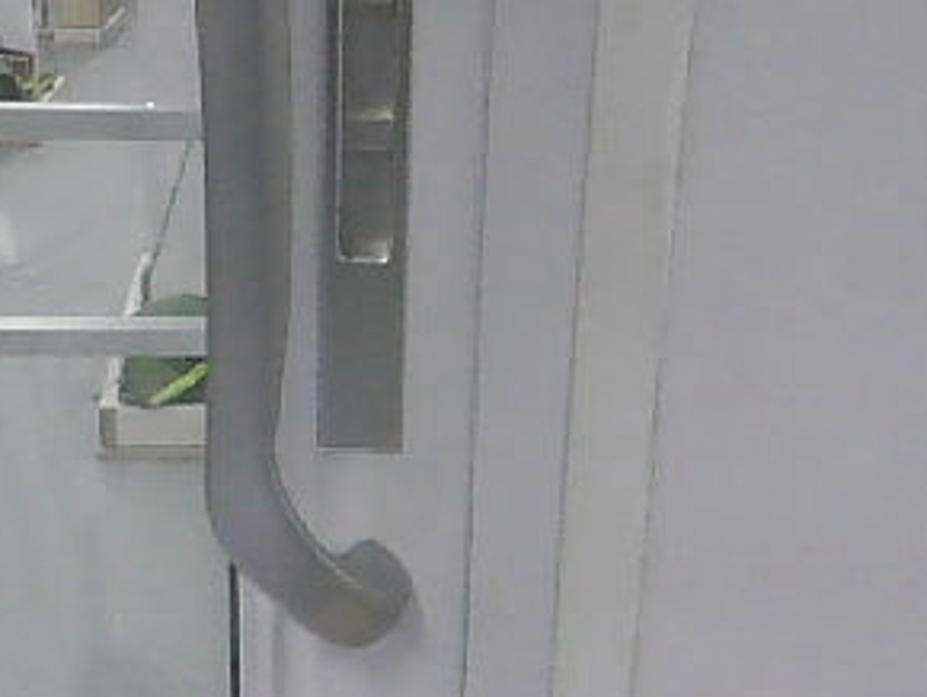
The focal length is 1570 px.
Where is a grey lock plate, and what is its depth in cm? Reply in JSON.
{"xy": [362, 142], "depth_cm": 47.1}
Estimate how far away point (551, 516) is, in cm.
52.4
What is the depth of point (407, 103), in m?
0.469
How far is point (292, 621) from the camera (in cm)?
53.8
